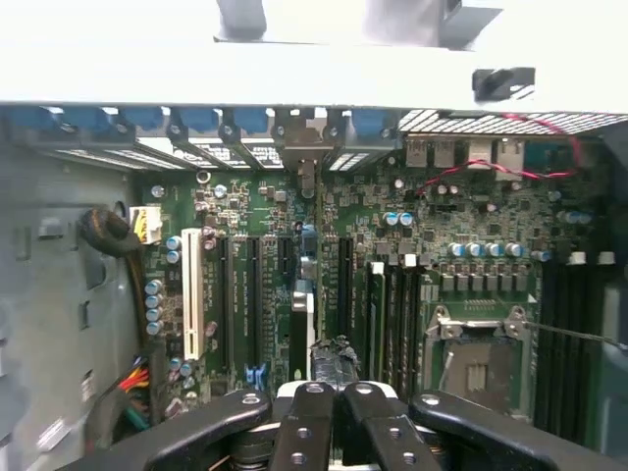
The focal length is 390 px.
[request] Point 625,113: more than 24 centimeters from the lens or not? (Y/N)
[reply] N.
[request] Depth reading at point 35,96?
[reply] Approximately 10.8 centimeters.
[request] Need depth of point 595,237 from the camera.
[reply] Approximately 26.8 centimeters.
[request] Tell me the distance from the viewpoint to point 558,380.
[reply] Approximately 27.5 centimeters.
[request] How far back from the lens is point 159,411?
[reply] Approximately 25.2 centimeters.
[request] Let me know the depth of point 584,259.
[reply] Approximately 25.8 centimeters.
